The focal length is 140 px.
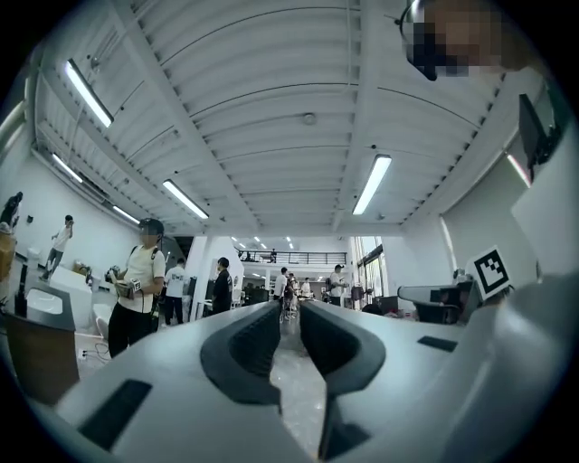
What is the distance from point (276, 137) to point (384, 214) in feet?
9.272

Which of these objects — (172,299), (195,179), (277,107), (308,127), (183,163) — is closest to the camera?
(277,107)

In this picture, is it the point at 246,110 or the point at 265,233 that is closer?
the point at 246,110

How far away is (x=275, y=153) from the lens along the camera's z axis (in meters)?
1.697

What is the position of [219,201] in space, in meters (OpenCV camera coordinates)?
(-1.533, -0.675, 2.786)

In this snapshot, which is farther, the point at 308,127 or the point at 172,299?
the point at 172,299

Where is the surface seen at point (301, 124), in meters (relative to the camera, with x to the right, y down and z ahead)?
(0.150, -1.225, 1.308)

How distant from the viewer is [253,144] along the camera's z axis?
1575mm

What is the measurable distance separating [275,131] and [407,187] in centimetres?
238.3

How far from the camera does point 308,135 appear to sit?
142.5cm

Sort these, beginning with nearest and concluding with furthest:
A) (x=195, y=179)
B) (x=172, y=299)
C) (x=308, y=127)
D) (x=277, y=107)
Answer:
(x=277, y=107) < (x=308, y=127) < (x=195, y=179) < (x=172, y=299)

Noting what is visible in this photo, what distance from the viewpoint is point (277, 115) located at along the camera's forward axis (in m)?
1.222

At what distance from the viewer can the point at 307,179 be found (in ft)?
6.920

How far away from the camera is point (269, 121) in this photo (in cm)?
129.3

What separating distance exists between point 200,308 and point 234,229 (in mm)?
2402

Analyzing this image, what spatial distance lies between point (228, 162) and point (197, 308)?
355.6 cm

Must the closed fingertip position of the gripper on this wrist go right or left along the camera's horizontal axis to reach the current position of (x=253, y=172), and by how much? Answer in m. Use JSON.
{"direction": "left", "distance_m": 0.564}

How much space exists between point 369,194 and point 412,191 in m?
1.171

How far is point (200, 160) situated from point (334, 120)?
1772mm

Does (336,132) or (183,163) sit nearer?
(336,132)

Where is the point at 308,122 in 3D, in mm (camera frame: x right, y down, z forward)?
(216, -1216, 1265)

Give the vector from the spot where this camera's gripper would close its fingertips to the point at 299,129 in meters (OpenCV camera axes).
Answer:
(0.125, -1.250, 1.262)

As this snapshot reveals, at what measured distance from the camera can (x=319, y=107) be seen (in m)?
1.104

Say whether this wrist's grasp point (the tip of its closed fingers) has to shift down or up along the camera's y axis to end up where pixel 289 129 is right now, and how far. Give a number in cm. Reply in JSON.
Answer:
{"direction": "up", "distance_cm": 125.4}

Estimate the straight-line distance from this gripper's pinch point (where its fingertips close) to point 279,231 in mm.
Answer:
3522

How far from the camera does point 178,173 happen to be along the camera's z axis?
6.513ft

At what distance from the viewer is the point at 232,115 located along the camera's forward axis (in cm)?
120.2
